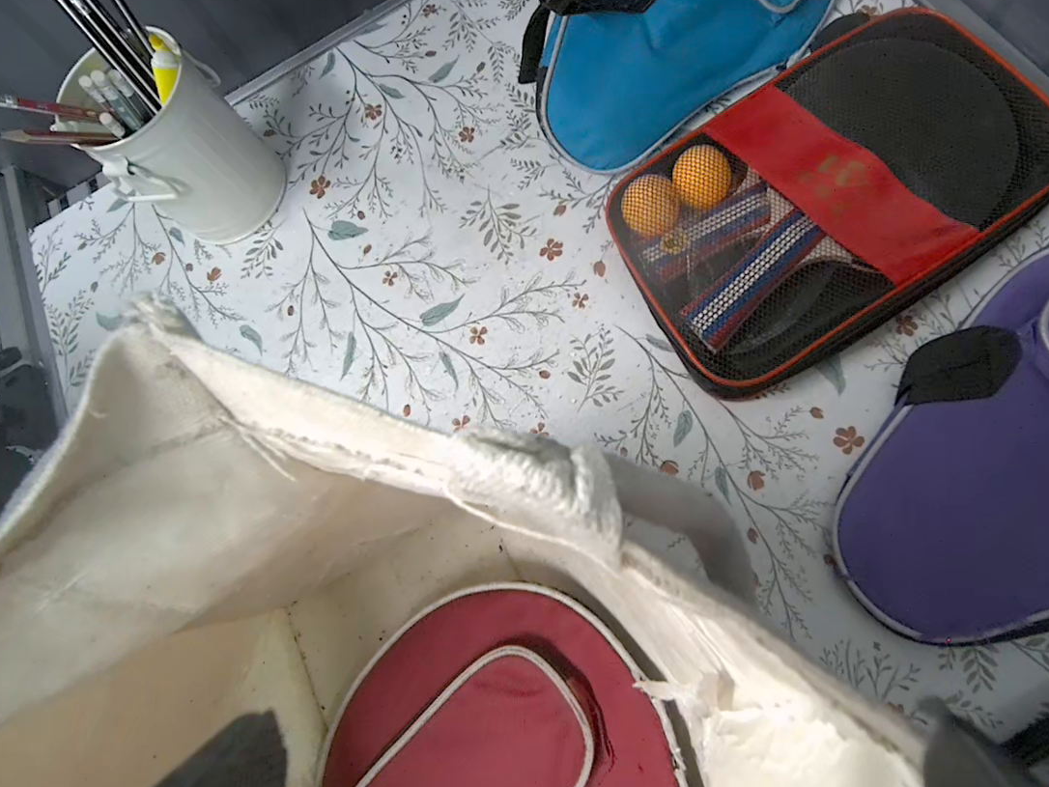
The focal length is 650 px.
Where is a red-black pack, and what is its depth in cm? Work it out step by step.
Position in the image: (786, 228)
Edges: (659, 321), (1008, 65)
Apparent size = sqrt((1008 - 659)^2 + (321 - 65)^2) = 433 px
True size: about 27.5 cm
Distance from the camera = focal length * true size / apparent size = 650 * 27.5 / 433 = 41.3 cm
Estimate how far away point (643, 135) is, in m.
0.47
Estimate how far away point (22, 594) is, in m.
0.16
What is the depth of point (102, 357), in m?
0.13
